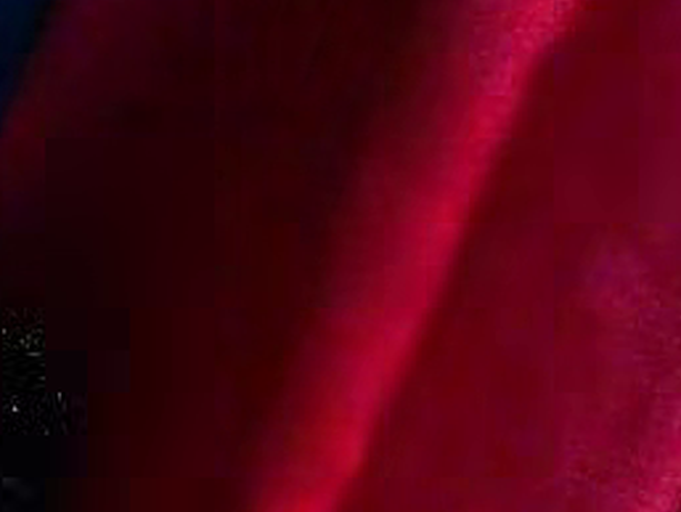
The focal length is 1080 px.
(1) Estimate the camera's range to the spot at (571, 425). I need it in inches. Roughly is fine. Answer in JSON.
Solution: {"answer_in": 3}
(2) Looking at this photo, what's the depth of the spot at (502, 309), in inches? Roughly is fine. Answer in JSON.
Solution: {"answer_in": 3}
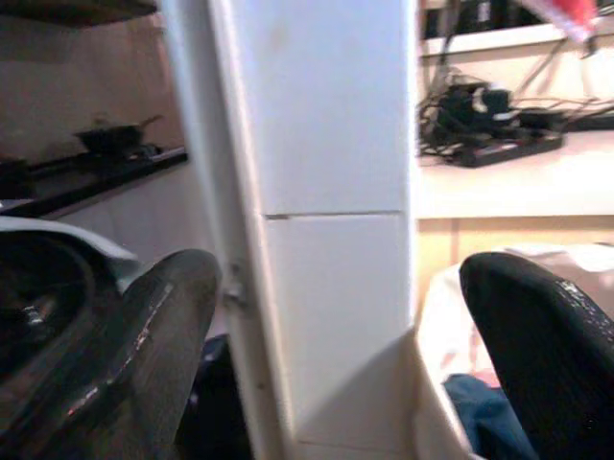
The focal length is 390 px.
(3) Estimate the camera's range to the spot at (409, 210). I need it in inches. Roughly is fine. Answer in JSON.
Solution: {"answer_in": 13}
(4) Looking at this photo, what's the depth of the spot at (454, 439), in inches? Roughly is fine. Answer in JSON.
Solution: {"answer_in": 10}
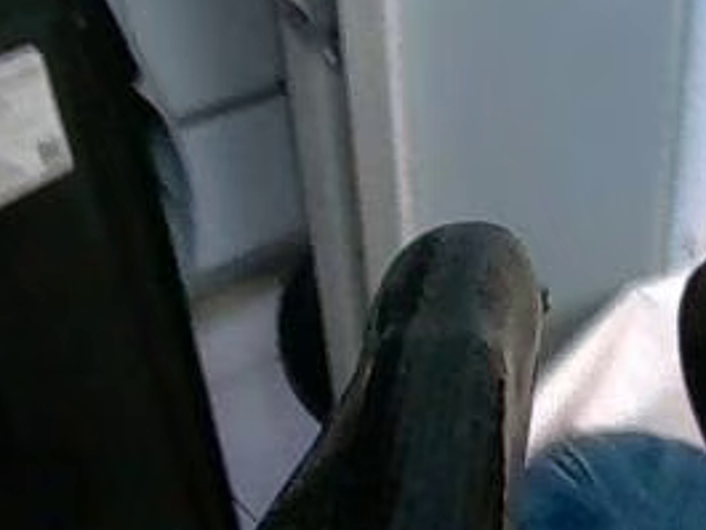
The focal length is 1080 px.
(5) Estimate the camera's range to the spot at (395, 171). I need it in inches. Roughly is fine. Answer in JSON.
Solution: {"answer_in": 16}
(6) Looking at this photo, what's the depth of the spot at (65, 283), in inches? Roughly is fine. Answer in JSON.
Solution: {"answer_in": 18}
